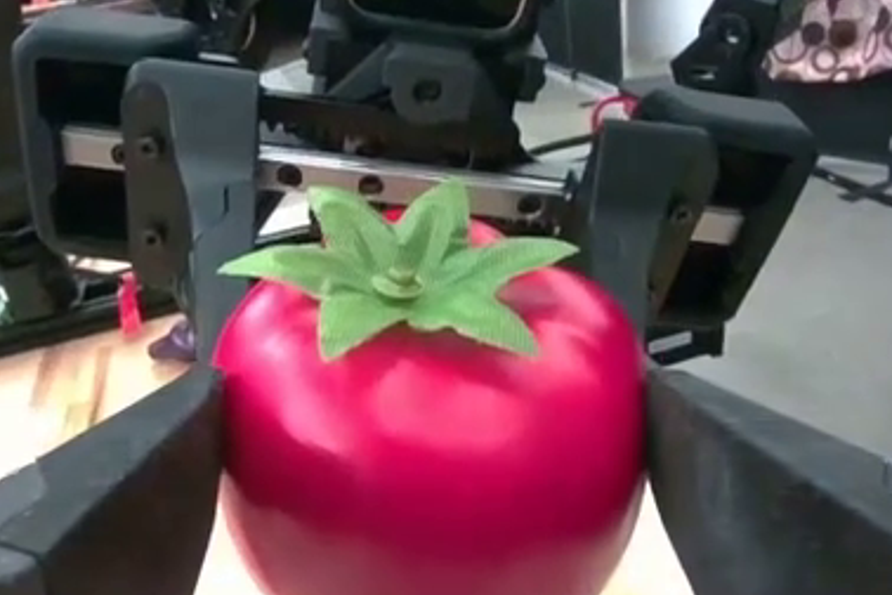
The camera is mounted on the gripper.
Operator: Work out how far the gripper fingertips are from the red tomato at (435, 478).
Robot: ~0.020m
